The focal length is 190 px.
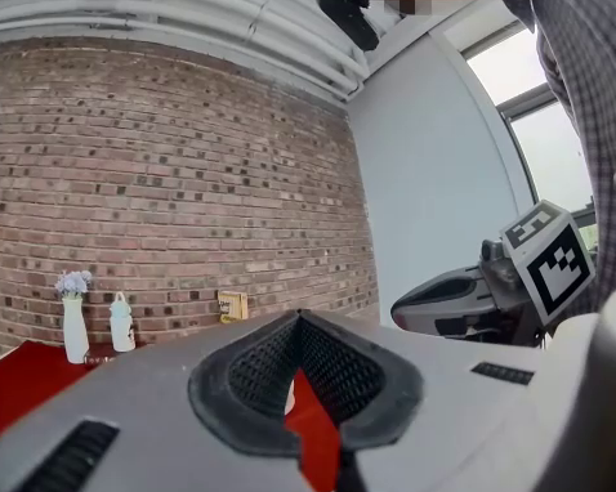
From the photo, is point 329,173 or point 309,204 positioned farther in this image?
point 329,173

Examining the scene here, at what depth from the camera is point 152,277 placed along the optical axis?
68.5 cm

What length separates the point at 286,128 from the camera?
118.0 cm

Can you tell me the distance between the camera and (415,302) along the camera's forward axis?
7.86 inches

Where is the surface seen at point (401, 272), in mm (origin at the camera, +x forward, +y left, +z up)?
(1396, -690, -205)

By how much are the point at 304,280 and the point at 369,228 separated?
0.76m

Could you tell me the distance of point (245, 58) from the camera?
967 mm

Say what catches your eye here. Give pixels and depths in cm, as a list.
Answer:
- brick wall (135, 174): 64.7 cm
- plain grey wall (432, 188): 115.7 cm

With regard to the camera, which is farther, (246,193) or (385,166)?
(385,166)

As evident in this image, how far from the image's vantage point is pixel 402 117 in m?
1.23

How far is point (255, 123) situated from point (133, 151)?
0.72 m

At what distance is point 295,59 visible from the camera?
0.99 metres

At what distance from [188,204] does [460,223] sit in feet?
4.96

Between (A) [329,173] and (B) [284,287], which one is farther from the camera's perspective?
(A) [329,173]

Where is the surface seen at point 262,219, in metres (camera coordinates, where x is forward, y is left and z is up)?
(1.021, 0.246, 0.140)

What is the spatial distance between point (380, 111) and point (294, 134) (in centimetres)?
80.9

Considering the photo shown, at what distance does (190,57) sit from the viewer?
77.3 cm

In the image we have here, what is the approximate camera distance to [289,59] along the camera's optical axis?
102.8cm
